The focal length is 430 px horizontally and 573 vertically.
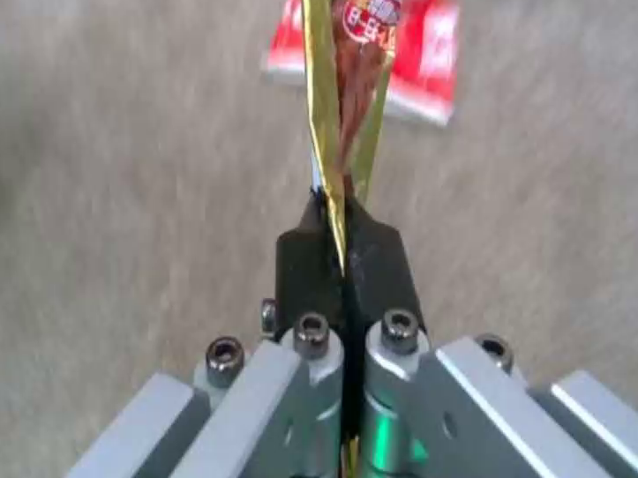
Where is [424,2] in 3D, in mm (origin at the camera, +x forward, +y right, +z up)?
(398, 97, 164)

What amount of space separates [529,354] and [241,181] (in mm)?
227

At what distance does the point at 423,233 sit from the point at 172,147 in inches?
8.15

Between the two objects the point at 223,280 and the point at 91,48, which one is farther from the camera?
the point at 91,48

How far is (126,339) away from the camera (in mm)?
296

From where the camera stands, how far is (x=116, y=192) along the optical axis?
33.3 cm

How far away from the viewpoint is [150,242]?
32.0cm

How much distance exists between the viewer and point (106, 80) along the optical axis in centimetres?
36.7

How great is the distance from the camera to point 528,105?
14.37 inches

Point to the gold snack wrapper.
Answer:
[350,35]

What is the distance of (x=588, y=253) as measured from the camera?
32.6cm

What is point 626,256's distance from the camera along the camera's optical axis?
32.5cm

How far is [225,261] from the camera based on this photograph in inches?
12.49

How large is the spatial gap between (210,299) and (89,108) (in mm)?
177

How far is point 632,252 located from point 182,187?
13.30 inches

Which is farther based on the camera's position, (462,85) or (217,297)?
(462,85)

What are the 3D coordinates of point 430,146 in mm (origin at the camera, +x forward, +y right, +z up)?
(351, 88, 56)
